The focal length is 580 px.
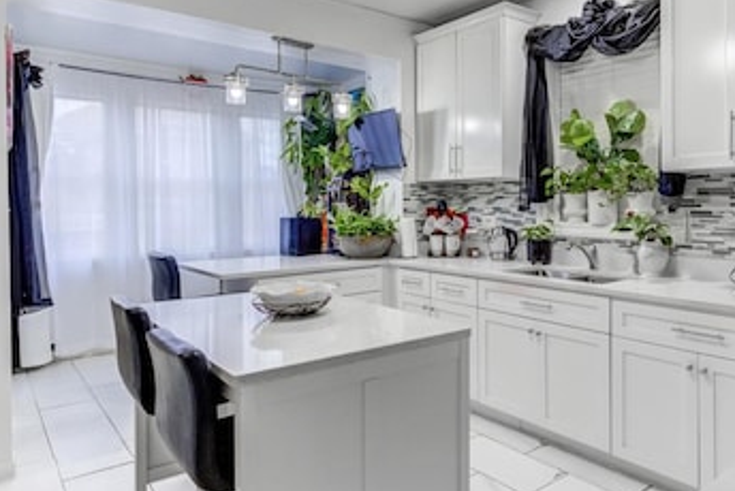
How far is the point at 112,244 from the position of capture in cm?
525

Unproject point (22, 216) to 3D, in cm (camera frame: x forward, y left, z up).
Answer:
(471, 242, 24)

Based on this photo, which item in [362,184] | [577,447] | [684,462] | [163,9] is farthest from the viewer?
[362,184]

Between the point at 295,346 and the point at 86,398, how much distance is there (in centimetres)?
298

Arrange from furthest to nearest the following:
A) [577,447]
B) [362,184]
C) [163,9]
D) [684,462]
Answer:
[362,184] > [163,9] > [577,447] > [684,462]

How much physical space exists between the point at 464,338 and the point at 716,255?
5.56ft

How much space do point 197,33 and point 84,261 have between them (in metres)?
2.19

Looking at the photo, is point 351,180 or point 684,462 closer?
point 684,462

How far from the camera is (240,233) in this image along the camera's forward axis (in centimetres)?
574

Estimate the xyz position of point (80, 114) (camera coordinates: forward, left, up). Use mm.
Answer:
(5073, 2226, 1076)

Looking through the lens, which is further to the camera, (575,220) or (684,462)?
(575,220)

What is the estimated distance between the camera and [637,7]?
2.86 m

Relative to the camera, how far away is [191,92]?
5.42 meters

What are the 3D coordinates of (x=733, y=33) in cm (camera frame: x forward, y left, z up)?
(232, -165, 96)

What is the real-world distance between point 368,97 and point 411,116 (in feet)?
1.50

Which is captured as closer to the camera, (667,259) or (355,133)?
(667,259)

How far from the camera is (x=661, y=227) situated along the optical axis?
2827 mm

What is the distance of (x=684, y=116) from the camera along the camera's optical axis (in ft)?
8.37

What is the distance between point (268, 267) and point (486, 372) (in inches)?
58.8

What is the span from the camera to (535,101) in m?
3.54

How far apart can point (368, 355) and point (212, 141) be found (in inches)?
168

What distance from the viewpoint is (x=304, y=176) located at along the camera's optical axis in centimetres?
558

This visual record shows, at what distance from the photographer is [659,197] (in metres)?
2.98
